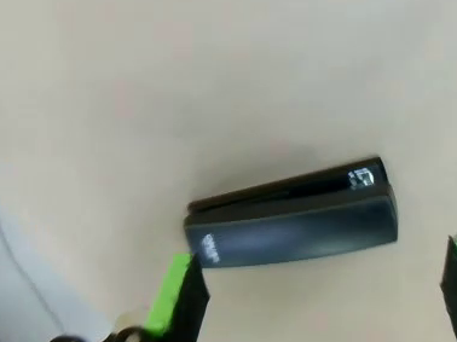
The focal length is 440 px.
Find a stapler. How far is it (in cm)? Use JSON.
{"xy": [291, 230], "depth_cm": 21.7}
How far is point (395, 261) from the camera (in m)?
0.285
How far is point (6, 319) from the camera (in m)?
1.190
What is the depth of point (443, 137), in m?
0.272
